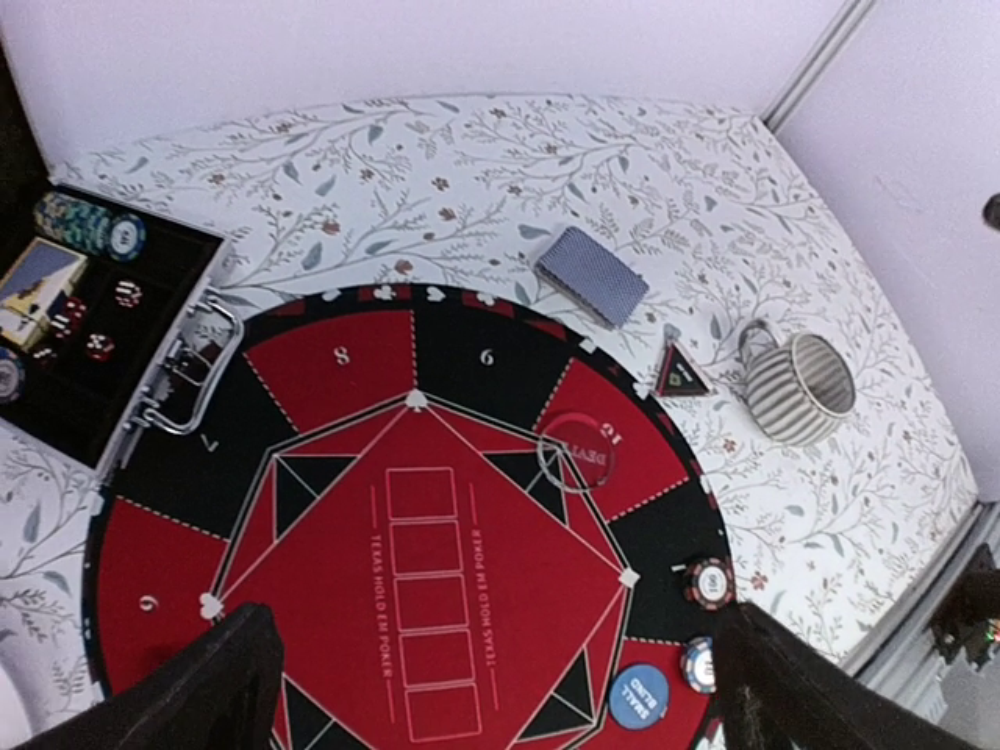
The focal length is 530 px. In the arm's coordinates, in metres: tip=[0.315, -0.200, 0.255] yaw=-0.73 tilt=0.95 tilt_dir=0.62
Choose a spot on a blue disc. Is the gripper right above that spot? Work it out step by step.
Blue disc: at (641, 688)
Going straight down, the gripper lands at: (383, 620)
Error right in the image ~ 0.179 m
Error up in the image ~ -0.053 m
Image right, in the arm's axes = (cos(yaw), sin(yaw)) = (cos(-0.73), sin(-0.73)) = (0.745, -0.667)
Image up, in the arm's axes = (-sin(yaw), cos(yaw)) = (0.667, 0.745)
Move = error right * image right + error up * image up = 0.179 * (0.745, -0.667) + (-0.053) * (0.667, 0.745) = (0.098, -0.159) m
New position = tip + move = (0.315, -0.200) + (0.098, -0.159) = (0.413, -0.359) m
Length of the move = sqrt(0.098**2 + (-0.159)**2) = 0.187 m
Lined up (within 0.02 m)? 0.187 >= 0.02, so no
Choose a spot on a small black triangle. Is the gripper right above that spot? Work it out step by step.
Small black triangle: at (307, 719)
Going straight down, the gripper lands at: (383, 620)
Error right in the image ~ -0.047 m
Error up in the image ~ -0.069 m
Image right, in the arm's axes = (cos(yaw), sin(yaw)) = (cos(-0.73), sin(-0.73)) = (0.745, -0.667)
Image up, in the arm's axes = (-sin(yaw), cos(yaw)) = (0.667, 0.745)
Move = error right * image right + error up * image up = -0.047 * (0.745, -0.667) + (-0.069) * (0.667, 0.745) = (-0.081, -0.020) m
New position = tip + move = (0.315, -0.200) + (-0.081, -0.020) = (0.234, -0.220) m
Length of the move = sqrt((-0.081)**2 + (-0.020)**2) = 0.083 m
Lined up (within 0.02 m)? 0.083 >= 0.02, so no
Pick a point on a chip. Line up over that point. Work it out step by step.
Chip: at (696, 663)
Going straight down, the gripper lands at: (383, 620)
Error right in the image ~ 0.221 m
Error up in the image ~ -0.038 m
Image right, in the arm's axes = (cos(yaw), sin(yaw)) = (cos(-0.73), sin(-0.73)) = (0.745, -0.667)
Image up, in the arm's axes = (-sin(yaw), cos(yaw)) = (0.667, 0.745)
Move = error right * image right + error up * image up = 0.221 * (0.745, -0.667) + (-0.038) * (0.667, 0.745) = (0.139, -0.176) m
New position = tip + move = (0.315, -0.200) + (0.139, -0.176) = (0.454, -0.376) m
Length of the move = sqrt(0.139**2 + (-0.176)**2) = 0.224 m
Already lined up (within 0.02 m)? 0.224 >= 0.02, so no
